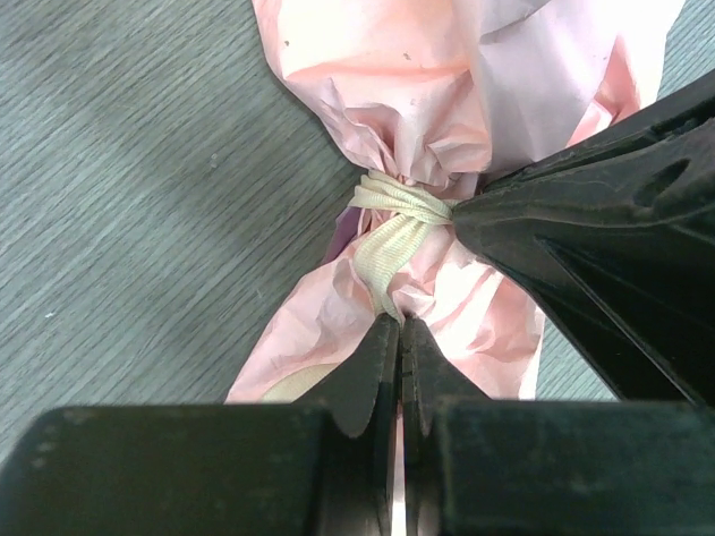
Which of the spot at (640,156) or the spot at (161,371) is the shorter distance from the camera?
spot at (640,156)
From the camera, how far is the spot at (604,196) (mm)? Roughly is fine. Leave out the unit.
79
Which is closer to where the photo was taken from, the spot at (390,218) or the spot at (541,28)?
spot at (541,28)
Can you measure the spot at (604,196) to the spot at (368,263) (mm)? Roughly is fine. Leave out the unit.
71
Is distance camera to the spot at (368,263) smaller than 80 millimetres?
no
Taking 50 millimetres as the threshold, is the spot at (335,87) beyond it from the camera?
yes
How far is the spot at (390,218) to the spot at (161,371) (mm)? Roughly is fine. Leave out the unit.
98
